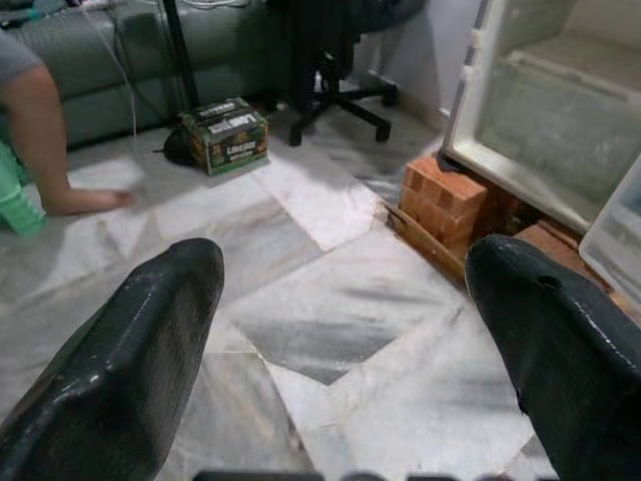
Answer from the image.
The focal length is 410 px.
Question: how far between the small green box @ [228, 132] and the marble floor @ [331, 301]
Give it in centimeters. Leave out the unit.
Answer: 64.1

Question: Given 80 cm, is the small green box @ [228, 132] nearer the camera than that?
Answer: No

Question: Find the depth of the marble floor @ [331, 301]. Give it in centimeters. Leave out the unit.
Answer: 98.7

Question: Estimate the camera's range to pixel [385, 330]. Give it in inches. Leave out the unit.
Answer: 36.7

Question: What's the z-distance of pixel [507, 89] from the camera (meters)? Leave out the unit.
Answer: 0.956

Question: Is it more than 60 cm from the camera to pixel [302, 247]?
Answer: Yes

